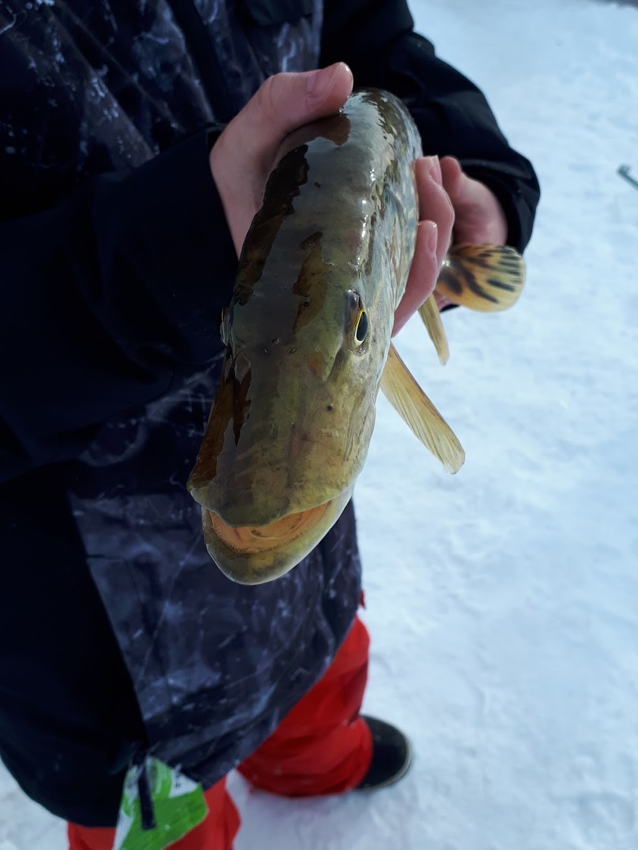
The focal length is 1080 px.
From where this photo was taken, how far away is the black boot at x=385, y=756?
approx. 169 centimeters
